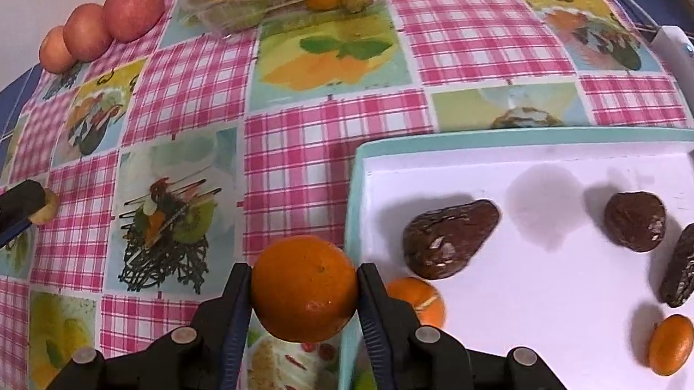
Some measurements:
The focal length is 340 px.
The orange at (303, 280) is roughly 1.3 in across.
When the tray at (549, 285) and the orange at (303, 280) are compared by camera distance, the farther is the tray.
